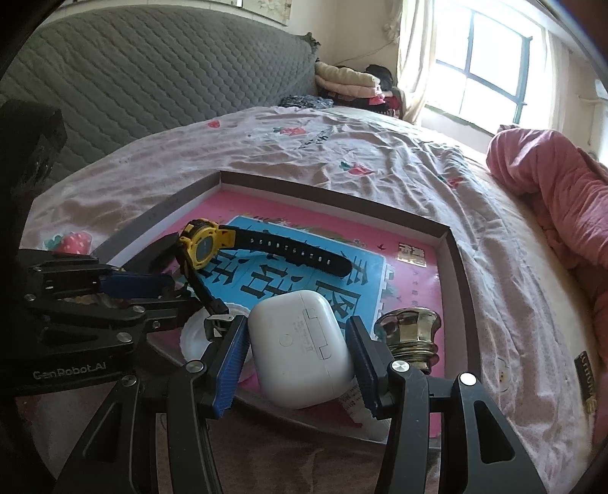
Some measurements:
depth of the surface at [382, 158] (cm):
46.4
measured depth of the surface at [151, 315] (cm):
10.2
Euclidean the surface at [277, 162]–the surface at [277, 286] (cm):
28.8
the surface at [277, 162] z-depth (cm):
39.0
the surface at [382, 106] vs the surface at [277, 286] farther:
surface at [382, 106]
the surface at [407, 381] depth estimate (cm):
6.5
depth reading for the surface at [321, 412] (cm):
10.8
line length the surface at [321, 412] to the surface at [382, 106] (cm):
195.4
